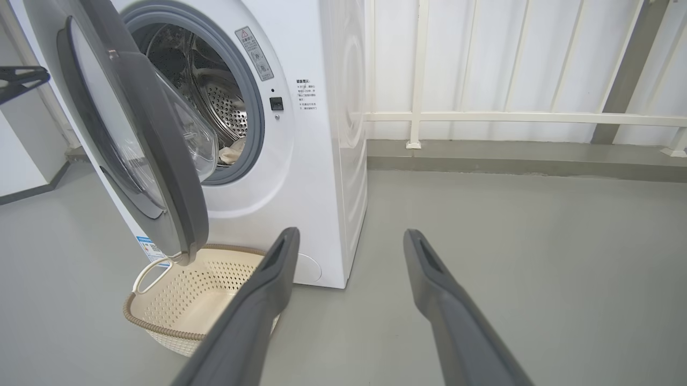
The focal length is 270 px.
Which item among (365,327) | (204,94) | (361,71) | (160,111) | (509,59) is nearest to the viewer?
(160,111)

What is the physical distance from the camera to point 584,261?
0.648 metres

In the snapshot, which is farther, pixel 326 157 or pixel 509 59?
pixel 509 59

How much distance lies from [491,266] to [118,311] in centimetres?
93.9

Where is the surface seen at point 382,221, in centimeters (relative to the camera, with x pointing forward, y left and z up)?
(86.7, -13.5, -10.0)

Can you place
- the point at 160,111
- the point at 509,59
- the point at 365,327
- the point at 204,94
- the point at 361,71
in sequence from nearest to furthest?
the point at 160,111
the point at 365,327
the point at 361,71
the point at 204,94
the point at 509,59

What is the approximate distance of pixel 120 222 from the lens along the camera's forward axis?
3.229ft

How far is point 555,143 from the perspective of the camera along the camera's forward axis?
1.205 m

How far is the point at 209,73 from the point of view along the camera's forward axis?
71.3 cm

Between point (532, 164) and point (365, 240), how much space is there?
81.9 centimetres

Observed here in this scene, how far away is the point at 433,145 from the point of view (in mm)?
1242

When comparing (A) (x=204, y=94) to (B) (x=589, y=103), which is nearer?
(A) (x=204, y=94)

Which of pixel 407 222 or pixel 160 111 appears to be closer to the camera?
pixel 160 111

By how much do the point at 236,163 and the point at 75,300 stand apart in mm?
634

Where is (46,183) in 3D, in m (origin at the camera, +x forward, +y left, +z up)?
(1.238, 1.467, 0.037)

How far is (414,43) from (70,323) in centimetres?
137.0

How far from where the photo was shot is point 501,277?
0.629 metres

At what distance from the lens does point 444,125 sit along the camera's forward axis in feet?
4.050

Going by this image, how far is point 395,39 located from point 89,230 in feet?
4.506

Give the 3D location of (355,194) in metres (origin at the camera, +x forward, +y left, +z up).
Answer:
(0.656, -0.034, -0.008)

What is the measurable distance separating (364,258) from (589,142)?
1.239 meters

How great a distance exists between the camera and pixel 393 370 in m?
0.468

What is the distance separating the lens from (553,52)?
986 millimetres
